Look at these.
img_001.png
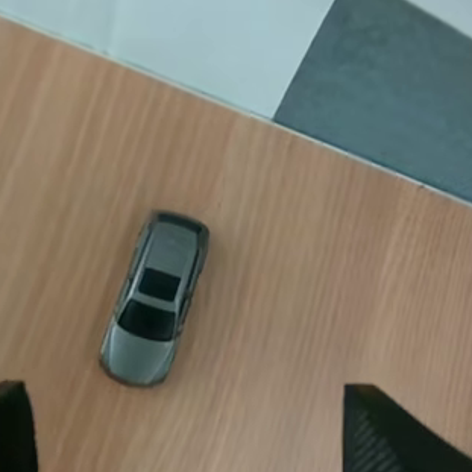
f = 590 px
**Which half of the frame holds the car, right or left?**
left

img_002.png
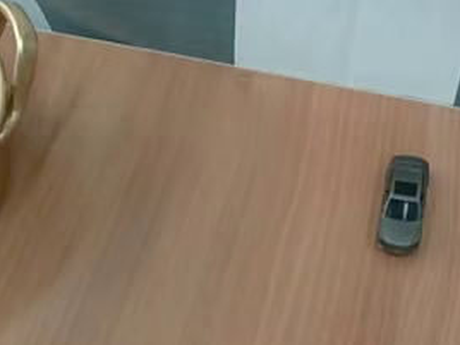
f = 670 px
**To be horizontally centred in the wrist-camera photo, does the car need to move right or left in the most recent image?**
left

